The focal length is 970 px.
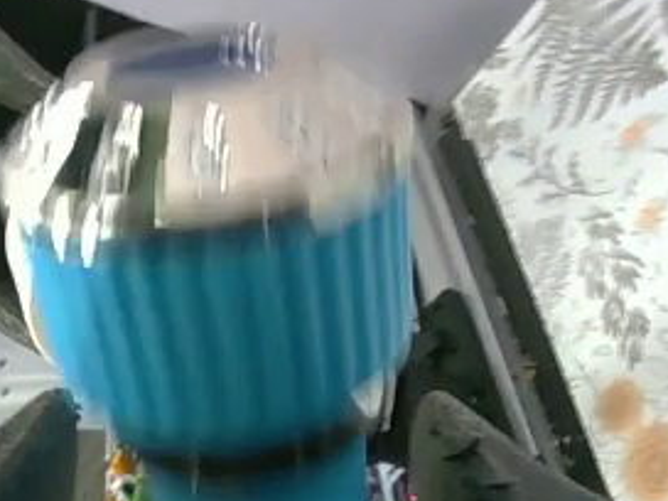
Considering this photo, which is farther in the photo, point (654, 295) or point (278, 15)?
point (278, 15)

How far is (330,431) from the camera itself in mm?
130

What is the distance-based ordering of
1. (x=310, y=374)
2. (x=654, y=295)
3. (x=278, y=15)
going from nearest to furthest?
(x=310, y=374) < (x=654, y=295) < (x=278, y=15)

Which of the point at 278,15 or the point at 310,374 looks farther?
the point at 278,15

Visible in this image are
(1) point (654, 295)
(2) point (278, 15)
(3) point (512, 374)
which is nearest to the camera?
(1) point (654, 295)

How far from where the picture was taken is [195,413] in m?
0.125

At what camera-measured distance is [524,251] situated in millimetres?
609

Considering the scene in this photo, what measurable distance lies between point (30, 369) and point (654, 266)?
1.147 feet

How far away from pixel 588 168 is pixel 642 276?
92mm

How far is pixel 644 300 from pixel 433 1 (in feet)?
1.101

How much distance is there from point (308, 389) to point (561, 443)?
0.434 meters

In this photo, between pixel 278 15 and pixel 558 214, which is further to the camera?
pixel 278 15

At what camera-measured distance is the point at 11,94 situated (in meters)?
0.203

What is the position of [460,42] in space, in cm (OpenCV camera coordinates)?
(9.9, -16.4, 78.2)

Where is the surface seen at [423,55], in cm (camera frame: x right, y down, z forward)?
(7.0, -15.5, 78.5)

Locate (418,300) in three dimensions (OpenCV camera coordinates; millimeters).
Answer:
(58, 36, 682)

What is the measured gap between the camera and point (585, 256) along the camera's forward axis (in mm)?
562

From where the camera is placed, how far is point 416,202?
0.736m

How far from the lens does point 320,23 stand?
75.1cm

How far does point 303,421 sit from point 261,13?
644 millimetres

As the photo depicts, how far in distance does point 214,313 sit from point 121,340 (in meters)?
0.014

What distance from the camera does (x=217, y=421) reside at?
126mm

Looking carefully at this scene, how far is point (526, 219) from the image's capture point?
618mm
